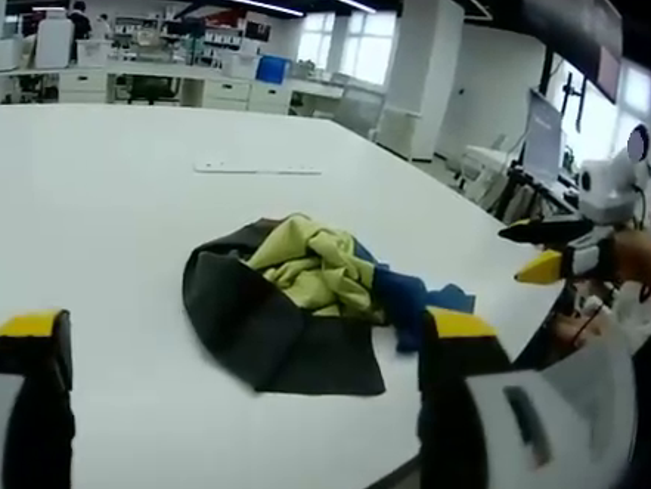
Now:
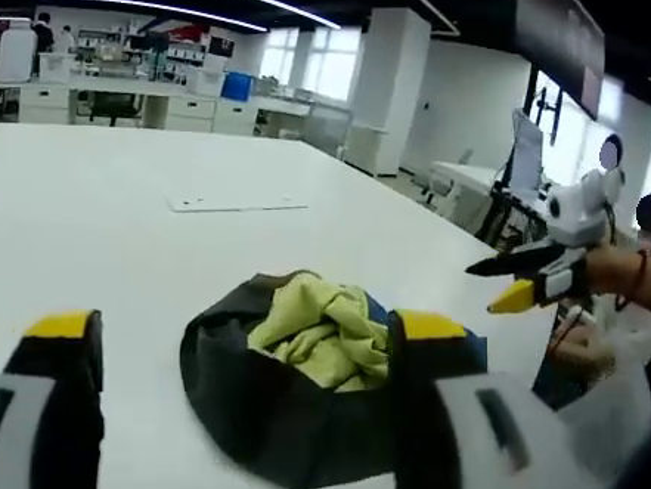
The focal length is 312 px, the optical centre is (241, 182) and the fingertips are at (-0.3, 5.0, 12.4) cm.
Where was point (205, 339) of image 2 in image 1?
[205, 254]
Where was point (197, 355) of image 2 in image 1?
[196, 268]
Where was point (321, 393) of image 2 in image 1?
[297, 311]
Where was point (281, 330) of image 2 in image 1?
[269, 257]
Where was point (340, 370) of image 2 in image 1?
[318, 295]
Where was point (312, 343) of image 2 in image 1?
[296, 271]
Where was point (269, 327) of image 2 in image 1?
[259, 254]
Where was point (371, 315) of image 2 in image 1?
[355, 254]
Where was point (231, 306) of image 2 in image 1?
[233, 240]
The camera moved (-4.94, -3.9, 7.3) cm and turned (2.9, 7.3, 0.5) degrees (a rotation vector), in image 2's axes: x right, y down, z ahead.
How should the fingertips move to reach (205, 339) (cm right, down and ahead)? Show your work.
Match in image 1: (205, 254)
Lens distortion: too large to triangulate
Estimated depth ≈ 23.9 cm
Right of the camera ≈ -3.0 cm
Down from the camera ≈ 13.2 cm
From the fingertips = (right, down, depth) − fingertips = (-3.0, 13.2, 23.9) − (-0.3, 5.0, 12.4) = (-2.7, 8.2, 11.5) cm
If I closed now, would that point be between the fingertips? no
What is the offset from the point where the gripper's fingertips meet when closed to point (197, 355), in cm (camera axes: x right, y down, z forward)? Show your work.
Match in image 1: (196, 268)
Lens distortion: too large to triangulate
Estimated depth ≈ 23.7 cm
Right of the camera ≈ -3.8 cm
Down from the camera ≈ 14.9 cm
From the fingertips = (right, down, depth) − fingertips = (-3.8, 14.9, 23.7) − (-0.3, 5.0, 12.4) = (-3.5, 9.9, 11.3) cm
If I closed now, would that point be between the fingertips? no
